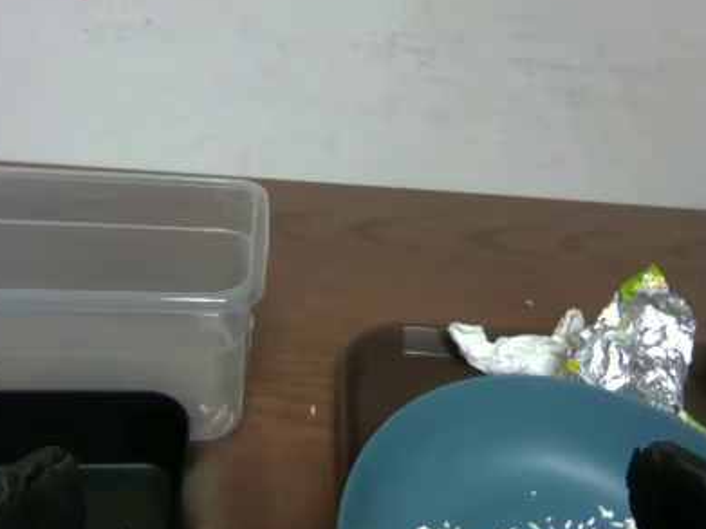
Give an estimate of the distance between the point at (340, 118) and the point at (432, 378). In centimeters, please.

about 32.2 centimeters

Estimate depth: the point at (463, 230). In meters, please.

about 0.559 meters

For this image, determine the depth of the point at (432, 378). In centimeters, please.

about 36.6 centimeters

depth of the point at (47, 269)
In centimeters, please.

about 40.7 centimeters

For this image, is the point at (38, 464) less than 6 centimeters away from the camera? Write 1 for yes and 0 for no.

0

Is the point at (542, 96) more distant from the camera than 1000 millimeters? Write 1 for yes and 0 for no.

0

